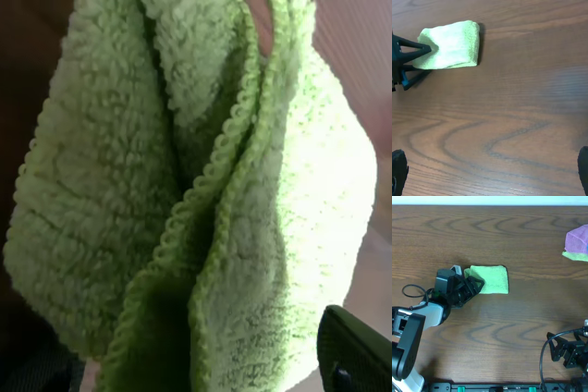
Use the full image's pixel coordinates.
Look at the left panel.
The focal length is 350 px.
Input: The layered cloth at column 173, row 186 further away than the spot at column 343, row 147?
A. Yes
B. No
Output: B.
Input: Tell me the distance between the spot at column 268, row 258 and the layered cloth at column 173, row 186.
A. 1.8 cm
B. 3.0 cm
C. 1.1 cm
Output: B.
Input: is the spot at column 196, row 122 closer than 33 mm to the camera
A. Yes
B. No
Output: B.
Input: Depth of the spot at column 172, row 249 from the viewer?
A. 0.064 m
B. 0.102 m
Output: A.
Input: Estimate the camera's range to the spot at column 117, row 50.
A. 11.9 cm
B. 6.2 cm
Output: B.
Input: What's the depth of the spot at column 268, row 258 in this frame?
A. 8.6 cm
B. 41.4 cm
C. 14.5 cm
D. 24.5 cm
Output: A.
